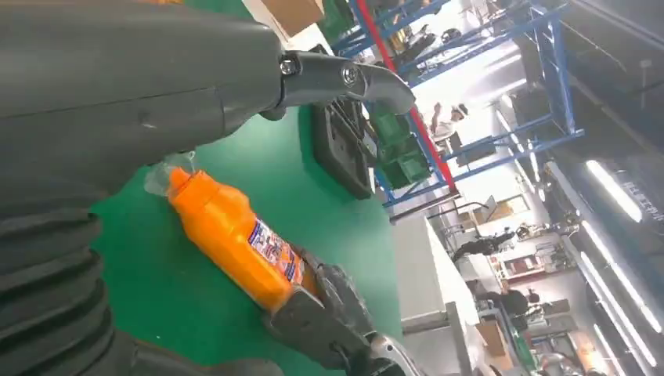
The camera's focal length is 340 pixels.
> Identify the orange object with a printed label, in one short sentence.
It is a plastic bottle.
> how far between the orange bottle seen at <236, 243> and the spot at pixel <207, 236>
Give it in m. Reply in plain English.
Just about 0.028 metres.
> What is the distance between the camera and the orange bottle seen at <236, 243> in m? Reply in plain English.
Roughly 0.337 metres from the viewpoint.
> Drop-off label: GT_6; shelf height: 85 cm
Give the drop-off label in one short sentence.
The drop-off label is GT_6.
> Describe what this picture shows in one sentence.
A robotic gripper holds an orange bottle over a green surface in a workshop with blue metal racks and bright strip lights, seen at a tilted angle.
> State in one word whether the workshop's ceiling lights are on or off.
On
